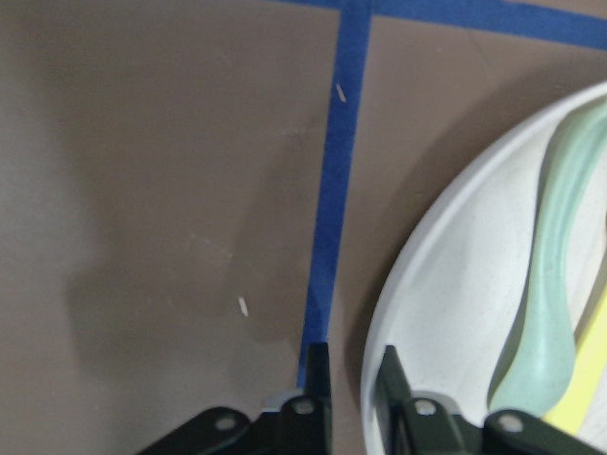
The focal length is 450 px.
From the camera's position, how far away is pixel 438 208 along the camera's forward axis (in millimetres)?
164

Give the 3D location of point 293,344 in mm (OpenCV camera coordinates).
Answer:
(-4, 44, 167)

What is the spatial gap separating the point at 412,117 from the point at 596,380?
0.161m

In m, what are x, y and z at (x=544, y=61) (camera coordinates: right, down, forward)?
(0.089, -0.061, 0.163)

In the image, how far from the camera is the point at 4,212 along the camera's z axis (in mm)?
118

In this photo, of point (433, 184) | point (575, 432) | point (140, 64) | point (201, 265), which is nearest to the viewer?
point (140, 64)

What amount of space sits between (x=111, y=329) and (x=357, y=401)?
0.106m

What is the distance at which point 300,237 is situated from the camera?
152 millimetres

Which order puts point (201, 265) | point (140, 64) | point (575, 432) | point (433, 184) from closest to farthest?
point (140, 64), point (201, 265), point (433, 184), point (575, 432)

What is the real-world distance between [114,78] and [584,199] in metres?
0.175

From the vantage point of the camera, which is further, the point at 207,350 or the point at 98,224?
the point at 207,350

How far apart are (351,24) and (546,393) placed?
6.91 inches

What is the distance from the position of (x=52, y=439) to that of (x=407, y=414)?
4.57 inches

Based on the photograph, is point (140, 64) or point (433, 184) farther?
point (433, 184)

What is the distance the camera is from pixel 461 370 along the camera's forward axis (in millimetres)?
186

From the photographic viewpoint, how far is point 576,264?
188 mm

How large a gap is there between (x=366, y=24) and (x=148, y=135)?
73 millimetres

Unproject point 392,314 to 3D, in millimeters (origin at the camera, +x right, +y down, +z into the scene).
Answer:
(33, 32, 167)

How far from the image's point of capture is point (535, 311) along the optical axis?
0.600 feet

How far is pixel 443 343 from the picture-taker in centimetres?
17.9

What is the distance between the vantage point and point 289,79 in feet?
0.435

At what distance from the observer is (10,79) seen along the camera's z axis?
10.9 cm

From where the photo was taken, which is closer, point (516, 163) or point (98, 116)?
point (98, 116)
